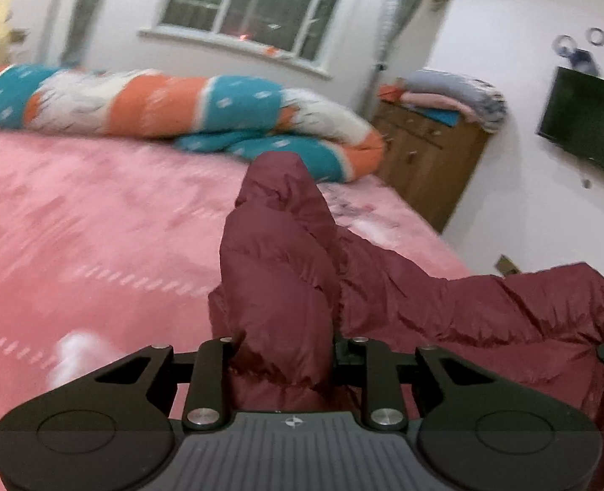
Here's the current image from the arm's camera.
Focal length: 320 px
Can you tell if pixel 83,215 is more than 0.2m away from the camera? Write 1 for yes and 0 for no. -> 1
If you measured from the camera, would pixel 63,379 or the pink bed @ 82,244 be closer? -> Pixel 63,379.
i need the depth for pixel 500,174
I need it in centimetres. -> 138.2cm.
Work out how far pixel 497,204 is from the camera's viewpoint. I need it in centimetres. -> 139.0cm.
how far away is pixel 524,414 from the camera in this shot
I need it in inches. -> 1.9in.
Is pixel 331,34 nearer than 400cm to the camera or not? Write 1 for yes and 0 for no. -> 1
